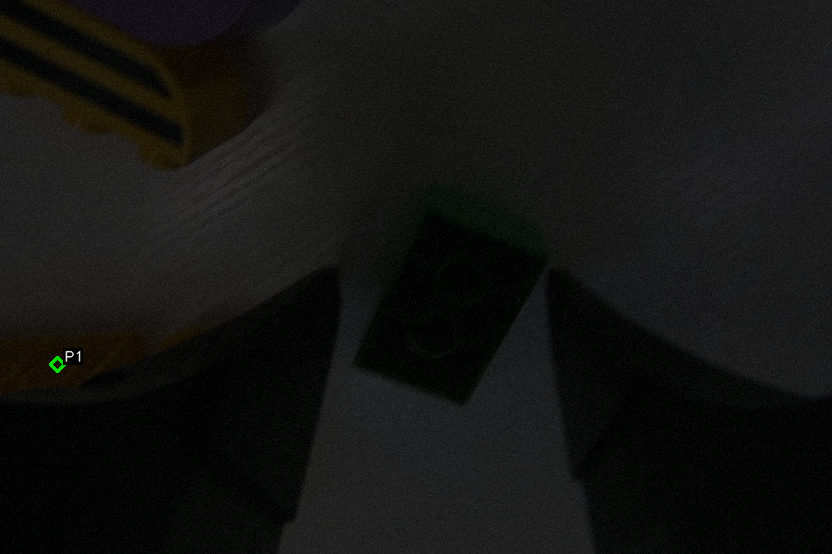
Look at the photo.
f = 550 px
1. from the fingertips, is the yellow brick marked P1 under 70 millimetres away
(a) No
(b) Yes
(a)
